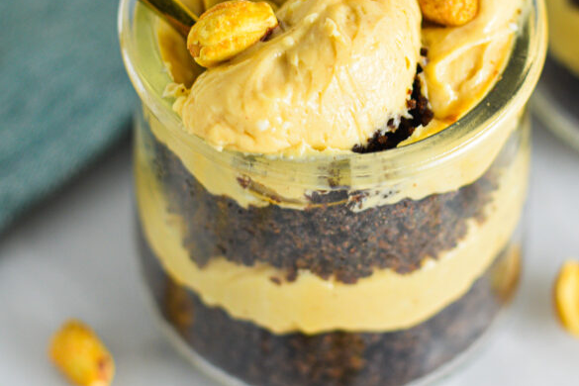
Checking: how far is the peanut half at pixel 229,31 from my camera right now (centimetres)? 28.3 cm
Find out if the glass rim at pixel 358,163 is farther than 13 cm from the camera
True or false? true
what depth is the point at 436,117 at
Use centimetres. 29.2 cm
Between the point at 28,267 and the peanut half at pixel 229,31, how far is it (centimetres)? 10.5 cm
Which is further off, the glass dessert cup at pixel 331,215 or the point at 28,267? the point at 28,267
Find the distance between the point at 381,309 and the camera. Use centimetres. 30.5 cm
